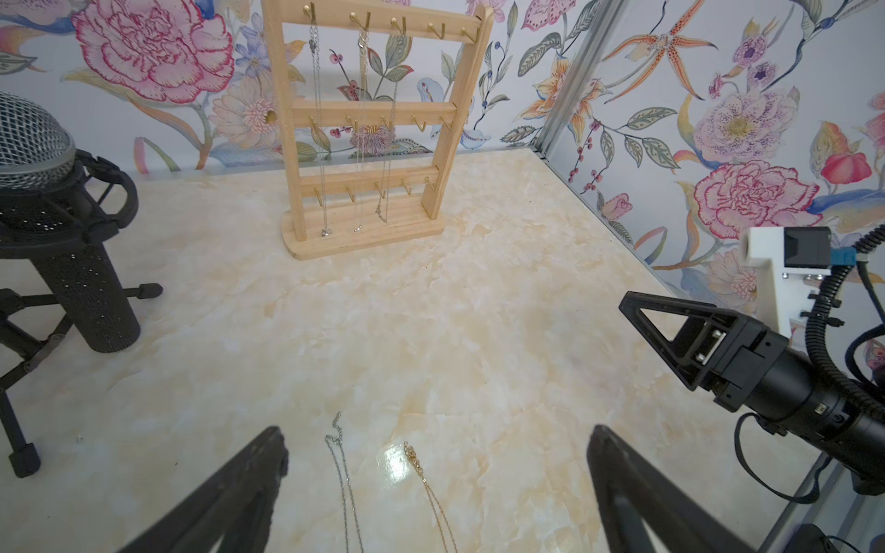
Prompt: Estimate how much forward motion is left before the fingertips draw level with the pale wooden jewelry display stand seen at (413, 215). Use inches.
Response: I'd say 17.1 inches.

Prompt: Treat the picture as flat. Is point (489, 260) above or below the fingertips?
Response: In the picture, point (489, 260) is above the fingertips.

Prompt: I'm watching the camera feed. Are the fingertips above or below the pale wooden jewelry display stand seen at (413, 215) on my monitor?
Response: The fingertips appear below the pale wooden jewelry display stand seen at (413, 215) in the picture.

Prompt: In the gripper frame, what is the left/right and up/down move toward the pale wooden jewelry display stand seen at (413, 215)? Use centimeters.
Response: It's 4.1 centimeters left and 7.0 centimeters down in the gripper's frame.

